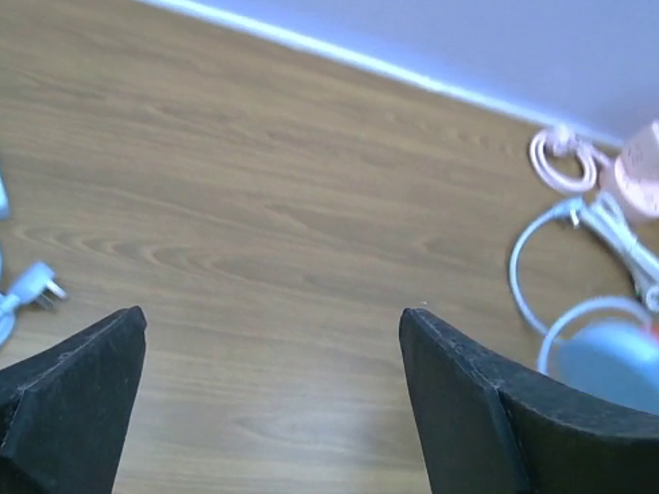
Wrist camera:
How far does the camera sit from point (656, 51), in centimetres? Answer: 68.3
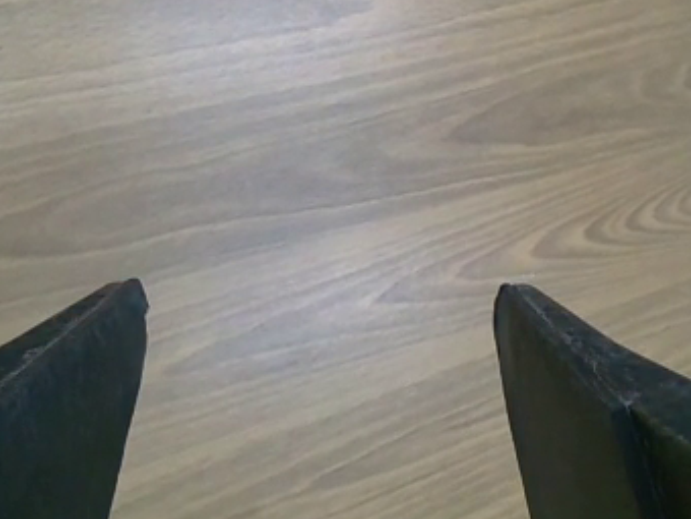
How far does the camera sit from point (592, 442), in centimetres? Answer: 9.7
